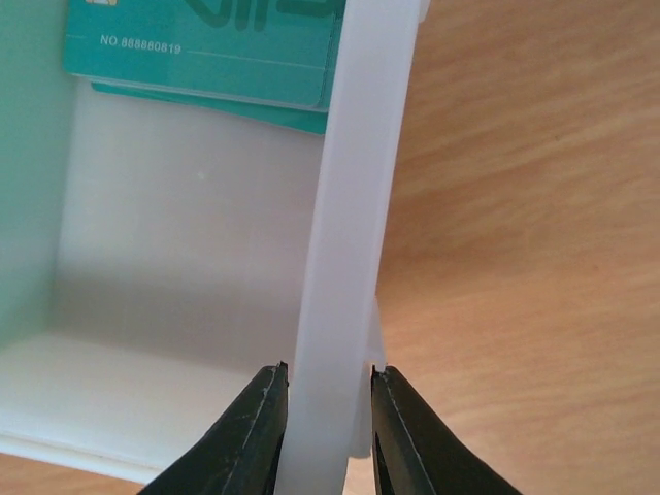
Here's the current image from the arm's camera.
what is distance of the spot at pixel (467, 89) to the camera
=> 0.129m.
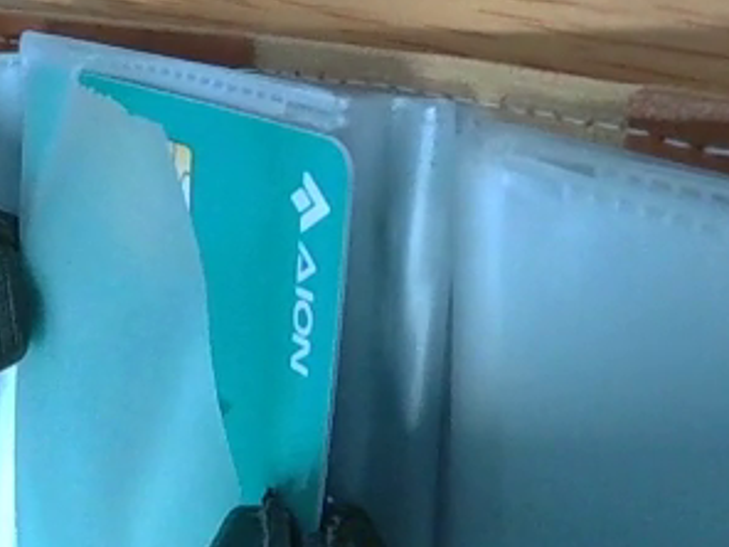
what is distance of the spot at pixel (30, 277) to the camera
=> 0.116m.
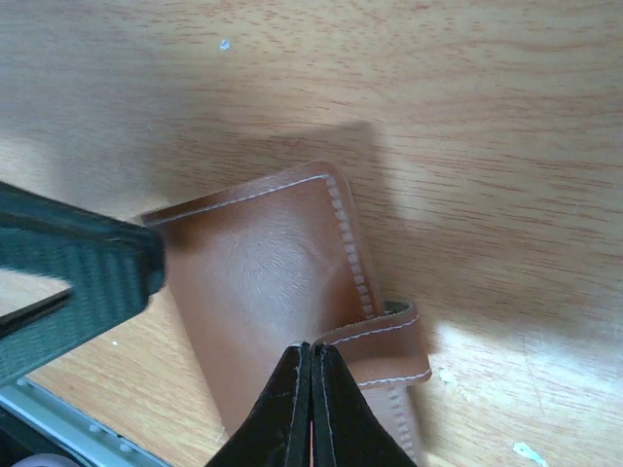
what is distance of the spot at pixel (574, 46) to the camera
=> 0.077m.
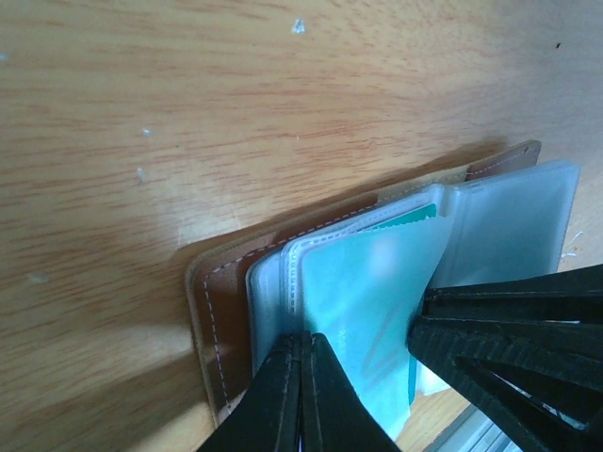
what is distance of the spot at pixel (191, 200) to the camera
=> 0.072m.
